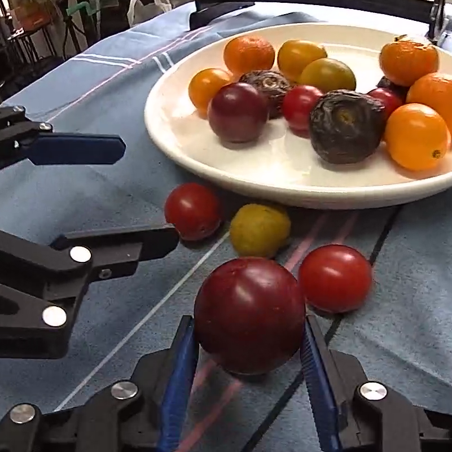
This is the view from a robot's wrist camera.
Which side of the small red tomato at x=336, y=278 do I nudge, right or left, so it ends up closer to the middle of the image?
right
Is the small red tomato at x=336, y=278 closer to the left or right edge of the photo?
right
